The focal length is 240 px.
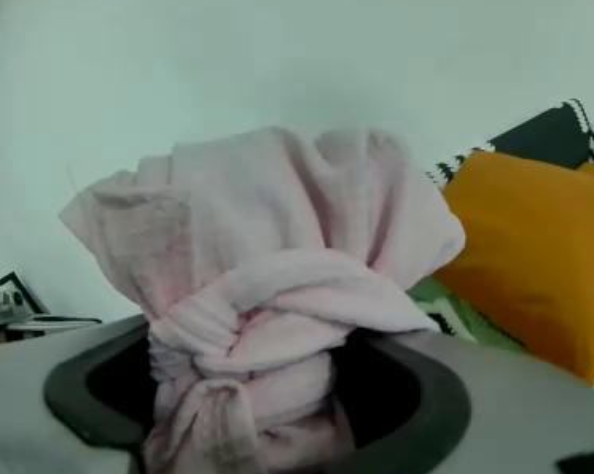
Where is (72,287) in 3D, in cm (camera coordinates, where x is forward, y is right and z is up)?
(97.6, -117.7, -33.8)

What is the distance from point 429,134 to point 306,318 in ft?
2.398

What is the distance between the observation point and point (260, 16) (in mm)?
463

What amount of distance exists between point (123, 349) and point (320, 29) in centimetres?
72.6

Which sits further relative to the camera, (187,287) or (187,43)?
(187,43)

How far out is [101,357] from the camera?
0.056 meters

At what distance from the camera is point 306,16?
0.468 metres

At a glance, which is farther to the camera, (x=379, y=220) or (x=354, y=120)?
(x=354, y=120)

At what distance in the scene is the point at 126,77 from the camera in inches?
19.93

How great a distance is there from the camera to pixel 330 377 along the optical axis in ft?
0.301

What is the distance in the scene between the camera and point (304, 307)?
3.13 inches

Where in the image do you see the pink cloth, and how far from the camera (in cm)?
(269, 239), 8.7 cm

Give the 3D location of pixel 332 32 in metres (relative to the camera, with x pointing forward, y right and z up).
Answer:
(0.491, 0.114, 0.526)

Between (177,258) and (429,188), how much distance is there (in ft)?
0.357

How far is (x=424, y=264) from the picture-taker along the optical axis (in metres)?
0.098

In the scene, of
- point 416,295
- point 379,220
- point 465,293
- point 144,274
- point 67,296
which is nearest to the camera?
point 144,274

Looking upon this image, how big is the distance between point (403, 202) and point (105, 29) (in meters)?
0.928

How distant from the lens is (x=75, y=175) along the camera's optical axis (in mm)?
655
